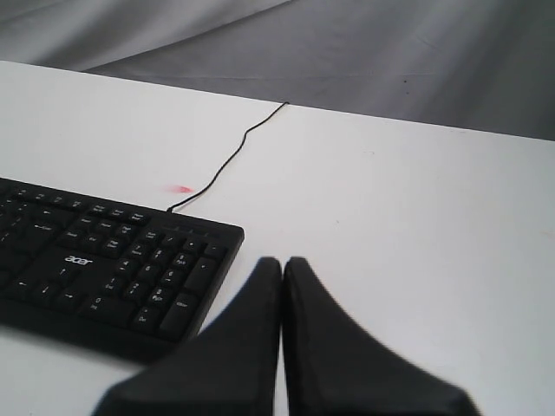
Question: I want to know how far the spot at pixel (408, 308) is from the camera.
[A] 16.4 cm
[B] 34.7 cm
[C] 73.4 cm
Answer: B

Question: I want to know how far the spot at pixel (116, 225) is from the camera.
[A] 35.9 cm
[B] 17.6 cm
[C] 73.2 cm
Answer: A

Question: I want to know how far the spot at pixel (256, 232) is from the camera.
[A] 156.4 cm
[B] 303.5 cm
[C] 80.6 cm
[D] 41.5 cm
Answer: D

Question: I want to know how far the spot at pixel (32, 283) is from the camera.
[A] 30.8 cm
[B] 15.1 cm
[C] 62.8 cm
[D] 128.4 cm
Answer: A

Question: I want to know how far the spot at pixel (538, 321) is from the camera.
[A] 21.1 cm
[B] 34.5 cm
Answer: B

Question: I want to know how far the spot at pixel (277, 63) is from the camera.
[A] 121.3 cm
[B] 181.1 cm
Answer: A

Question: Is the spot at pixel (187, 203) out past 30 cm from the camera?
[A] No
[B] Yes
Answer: B

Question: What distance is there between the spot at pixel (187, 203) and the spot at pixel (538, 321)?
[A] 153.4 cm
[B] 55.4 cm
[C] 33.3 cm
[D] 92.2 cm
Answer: C

